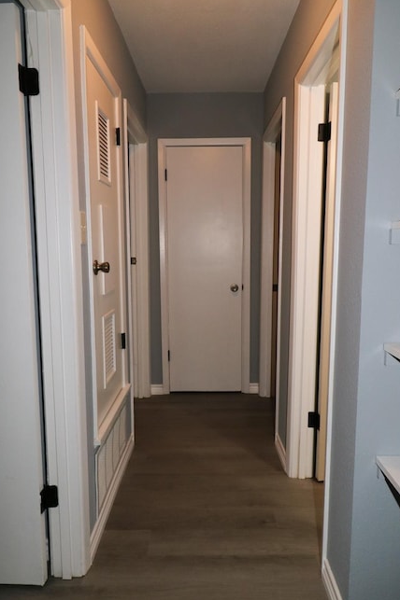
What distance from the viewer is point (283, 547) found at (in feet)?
5.64

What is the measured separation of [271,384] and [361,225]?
7.84 ft

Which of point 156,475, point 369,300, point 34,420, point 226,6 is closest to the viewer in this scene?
point 369,300

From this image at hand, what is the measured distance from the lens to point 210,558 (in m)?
1.66

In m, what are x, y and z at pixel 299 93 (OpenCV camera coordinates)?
(0.48, -1.00, 1.87)

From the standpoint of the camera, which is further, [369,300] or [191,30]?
[191,30]

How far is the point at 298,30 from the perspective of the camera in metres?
1.87

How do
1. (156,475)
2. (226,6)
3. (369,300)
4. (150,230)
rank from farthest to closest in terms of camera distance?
(150,230)
(156,475)
(226,6)
(369,300)

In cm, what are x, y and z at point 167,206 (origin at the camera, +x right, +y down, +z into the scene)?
(-26, -76, 319)

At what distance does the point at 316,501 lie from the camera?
6.62 ft

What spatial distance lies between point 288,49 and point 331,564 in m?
2.41

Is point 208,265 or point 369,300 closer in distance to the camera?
point 369,300

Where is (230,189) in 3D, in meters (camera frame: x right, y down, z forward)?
(0.24, -0.89, 3.16)

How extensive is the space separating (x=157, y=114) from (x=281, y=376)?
2202 millimetres

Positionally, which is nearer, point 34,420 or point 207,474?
point 34,420

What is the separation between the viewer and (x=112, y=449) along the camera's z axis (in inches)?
80.8

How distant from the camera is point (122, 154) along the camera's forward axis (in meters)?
2.19

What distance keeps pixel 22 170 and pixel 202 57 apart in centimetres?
170

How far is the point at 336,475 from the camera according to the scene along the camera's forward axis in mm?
1389

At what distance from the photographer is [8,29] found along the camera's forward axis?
1217 millimetres

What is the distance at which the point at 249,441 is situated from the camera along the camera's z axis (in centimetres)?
261

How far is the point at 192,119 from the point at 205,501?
2.65 metres

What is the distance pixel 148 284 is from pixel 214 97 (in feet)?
5.13
